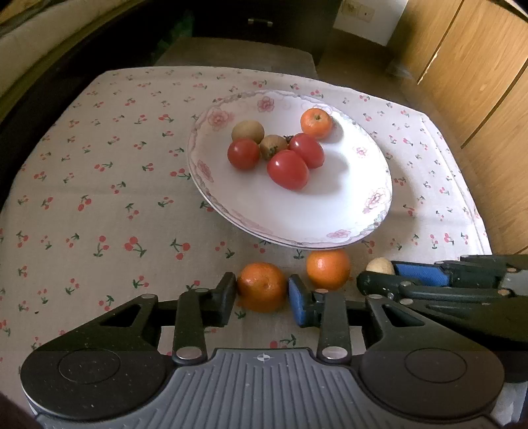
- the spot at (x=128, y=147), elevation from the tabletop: 0 cm
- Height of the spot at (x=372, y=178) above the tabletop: 3 cm
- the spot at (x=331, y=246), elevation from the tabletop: 4 cm
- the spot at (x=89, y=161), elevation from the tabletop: 0 cm
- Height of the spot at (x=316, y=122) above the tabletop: 4 cm
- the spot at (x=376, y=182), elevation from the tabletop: 3 cm
